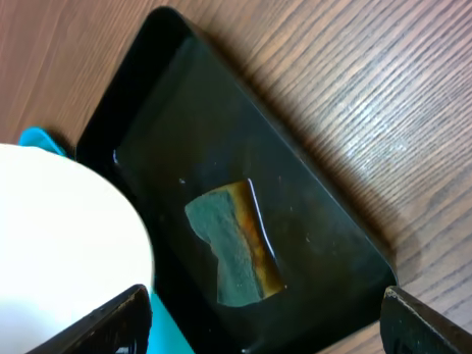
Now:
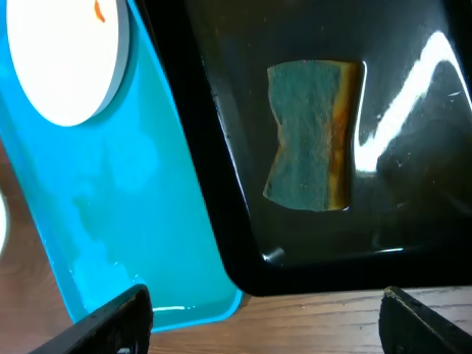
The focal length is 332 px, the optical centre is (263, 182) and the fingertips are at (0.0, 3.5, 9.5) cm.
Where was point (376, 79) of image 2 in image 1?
[260, 186]
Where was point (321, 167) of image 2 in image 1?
[248, 265]
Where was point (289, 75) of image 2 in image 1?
[199, 208]
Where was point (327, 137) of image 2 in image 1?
[243, 241]
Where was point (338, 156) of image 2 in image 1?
[258, 252]
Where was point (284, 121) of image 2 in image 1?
[211, 241]
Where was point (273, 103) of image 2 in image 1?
[198, 231]
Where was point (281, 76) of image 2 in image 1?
[194, 210]
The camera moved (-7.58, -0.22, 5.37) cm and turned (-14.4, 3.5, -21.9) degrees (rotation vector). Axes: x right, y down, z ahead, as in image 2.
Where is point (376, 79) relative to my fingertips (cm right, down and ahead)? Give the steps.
In image 1: (260, 186)
Lens distortion: small
Corrected for the turn = (260, 186) rotated by (14.4, -3.5, 21.9) degrees = (255, 98)
Parallax in x = 255 - 376 = -121 px
Pixels from centre = 255 - 263 = -8 px
Depth = (focal length * move right - pixels from centre * move ahead) / parallax = (332 * (-7.58) - (-8) * 5.37) / (-121) = (-2516.56 - (-42.96)) / (-121) = -2473.6 / (-121) = 20.4 cm
Right of the camera = (x - centre x) * depth / focal length = (376 - 263) * 20.4 / 332 = 6.9 cm
Down from the camera = (y - centre y) * depth / focal length = (79 - 182) * 20.4 / 332 = -6.3 cm
Offset = (right, down, depth) - fingertips = (6.9, -6.3, 20.4) - (0.0, 3.5, 9.5) = (6.9, -9.8, 10.9) cm
If I closed now, would that point be between the fingertips? no
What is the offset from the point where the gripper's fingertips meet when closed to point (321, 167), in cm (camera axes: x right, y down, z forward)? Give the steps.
In image 1: (248, 265)
Lens distortion: small
Corrected for the turn = (248, 265) rotated by (14.4, -3.5, 21.9) degrees = (215, 167)
Parallax in x = 215 - 321 = -106 px
Pixels from centre = 215 - 263 = -48 px
Depth = (focal length * move right - pixels from centre * move ahead) / parallax = (332 * (-7.58) - (-48) * 5.37) / (-106) = (-2516.56 - (-257.76)) / (-106) = -2258.8 / (-106) = 21.3 cm
Right of the camera = (x - centre x) * depth / focal length = (321 - 263) * 21.3 / 332 = 3.7 cm
Down from the camera = (y - centre y) * depth / focal length = (167 - 182) * 21.3 / 332 = -1.0 cm
Offset = (right, down, depth) - fingertips = (3.7, -1.0, 21.3) - (0.0, 3.5, 9.5) = (3.7, -4.5, 11.8) cm
If I closed now, would that point be between the fingertips? no
